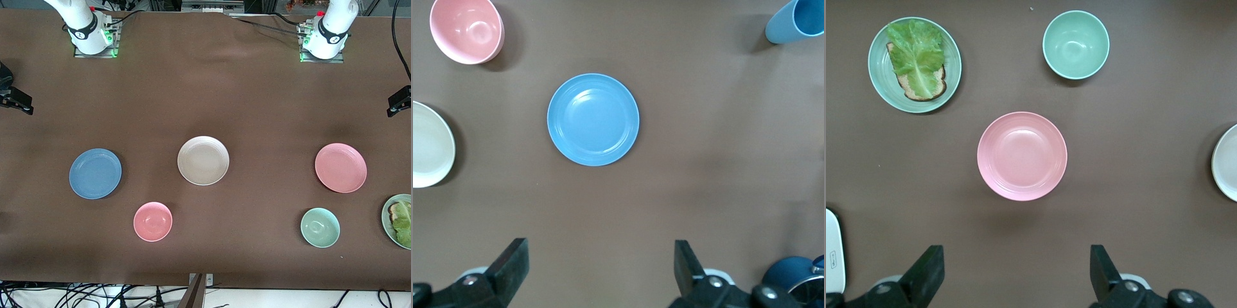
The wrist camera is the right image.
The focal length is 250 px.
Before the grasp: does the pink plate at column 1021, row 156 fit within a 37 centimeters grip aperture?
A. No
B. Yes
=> B
